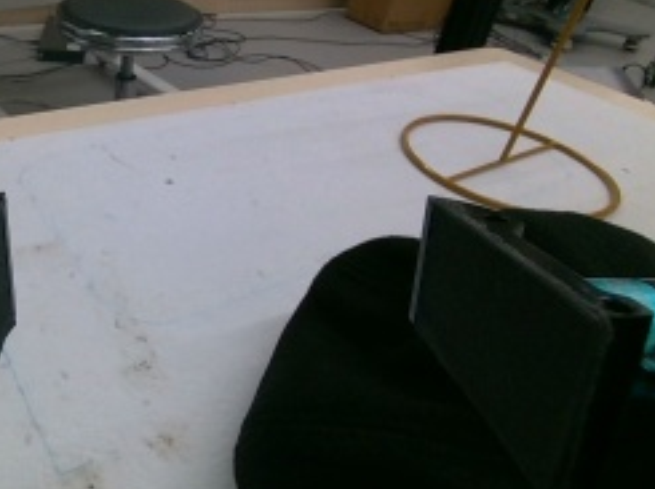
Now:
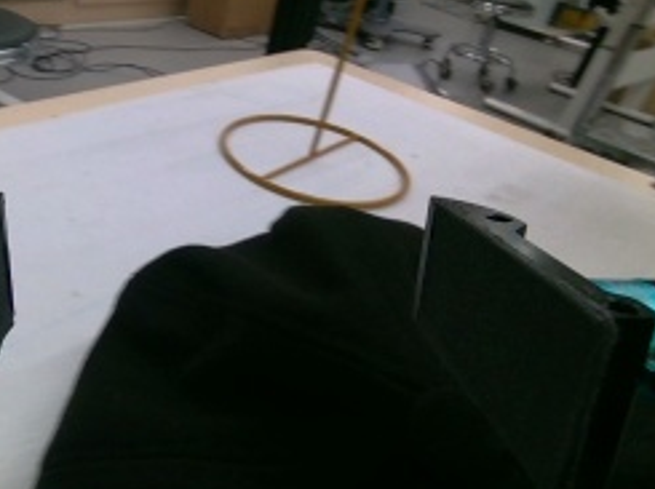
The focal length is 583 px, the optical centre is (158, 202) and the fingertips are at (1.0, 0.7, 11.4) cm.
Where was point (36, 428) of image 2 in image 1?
[229, 390]
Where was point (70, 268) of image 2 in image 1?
[255, 249]
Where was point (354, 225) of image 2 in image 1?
[591, 233]
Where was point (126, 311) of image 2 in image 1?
[323, 291]
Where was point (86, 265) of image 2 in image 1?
[270, 248]
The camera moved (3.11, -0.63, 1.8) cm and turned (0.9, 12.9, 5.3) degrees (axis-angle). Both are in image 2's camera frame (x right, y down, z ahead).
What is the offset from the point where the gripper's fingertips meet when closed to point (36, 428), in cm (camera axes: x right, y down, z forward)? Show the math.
Match in image 1: (229, 390)
Lens distortion: small
Without the rotation = (229, 390) rotated by (-0.9, -12.9, -5.3) degrees = (115, 398)
Parallax in x = 115 - 36 = 79 px
Pixels from centre = 115 - 158 = -43 px
Depth = (focal length × move right - pixels from centre × move ahead) / parallax = (583 × 3.11 - (-43) × 1.8) / 79 = (1813.13 - (-77.4)) / 79 = 1890.53 / 79 = 23.9 cm
Right of the camera = (x - centre x) × depth / focal length = (36 - 158) × 23.9 / 583 = -5.0 cm
Down from the camera = (y - centre y) × depth / focal length = (428 - 202) × 23.9 / 583 = 9.3 cm
From the fingertips = (right, down, depth) - fingertips = (-5.0, 9.3, 23.9) - (1.0, 0.7, 11.4) = (-6.0, 8.6, 12.5) cm
Between the fingers? no
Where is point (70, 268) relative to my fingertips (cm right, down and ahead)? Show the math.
Match in image 1: (255, 249)
Lens distortion: small
Without the rotation = (255, 249) rotated by (-0.9, -12.9, -5.3) degrees = (127, 255)
Parallax in x = 127 - 70 = 57 px
Pixels from centre = 127 - 158 = -31 px
Depth = (focal length × move right - pixels from centre × move ahead) / parallax = (583 × 3.11 - (-31) × 1.8) / 57 = (1813.13 - (-55.8)) / 57 = 1868.93 / 57 = 32.8 cm
Right of the camera = (x - centre x) × depth / focal length = (70 - 158) × 32.8 / 583 = -5.0 cm
Down from the camera = (y - centre y) × depth / focal length = (268 - 202) × 32.8 / 583 = 3.7 cm
From the fingertips = (right, down, depth) - fingertips = (-5.0, 3.7, 32.8) - (1.0, 0.7, 11.4) = (-6.0, 3.0, 21.4) cm
Between the fingers? no
